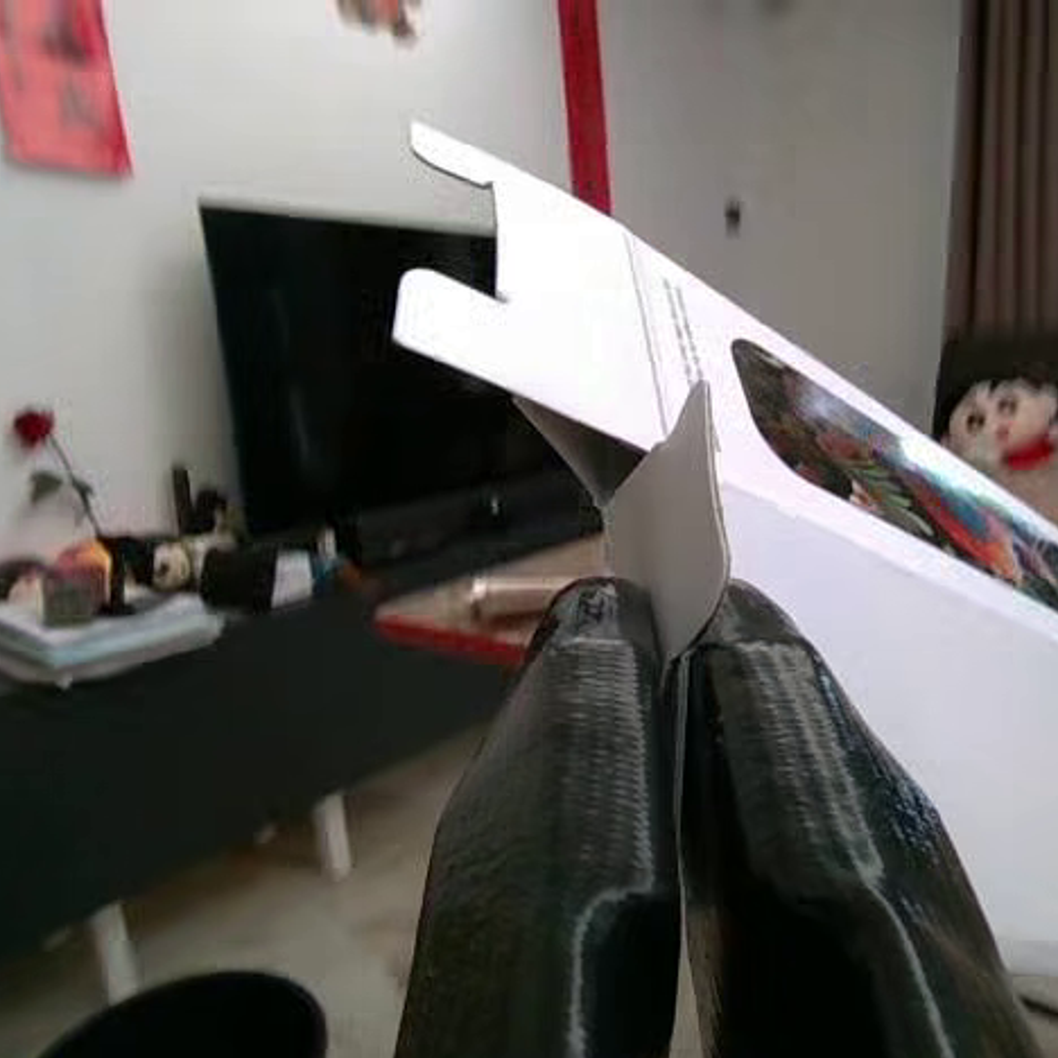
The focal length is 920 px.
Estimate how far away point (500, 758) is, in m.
0.065
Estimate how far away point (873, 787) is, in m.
0.062
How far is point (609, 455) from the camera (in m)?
0.118
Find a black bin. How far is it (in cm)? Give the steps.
Pixel: (175, 1038)
Edges: (75, 1027), (326, 1027)
Size in pixels = 326 − 75 = 251 px
Physical size ≈ 24.5 cm
Distance = focal length × physical size / size in pixels = 920 × 24.5 / 251 = 89.8 cm
